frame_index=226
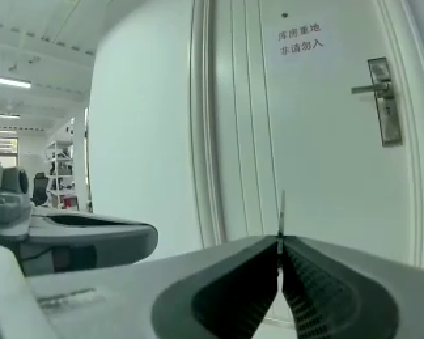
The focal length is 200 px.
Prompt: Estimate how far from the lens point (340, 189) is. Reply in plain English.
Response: Its depth is about 60.1 cm.

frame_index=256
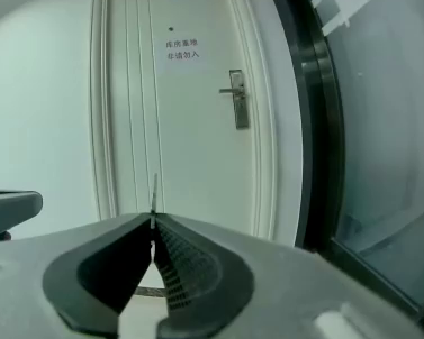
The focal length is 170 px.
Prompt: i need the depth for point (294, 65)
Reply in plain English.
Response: Close to 87.8 cm.

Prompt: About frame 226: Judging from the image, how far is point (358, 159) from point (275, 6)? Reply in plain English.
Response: It comes to 76.7 cm.

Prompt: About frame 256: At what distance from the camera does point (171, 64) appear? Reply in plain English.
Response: Roughly 79.5 cm from the viewpoint.

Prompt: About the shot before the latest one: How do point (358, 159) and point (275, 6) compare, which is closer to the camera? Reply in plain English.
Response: It's point (358, 159).

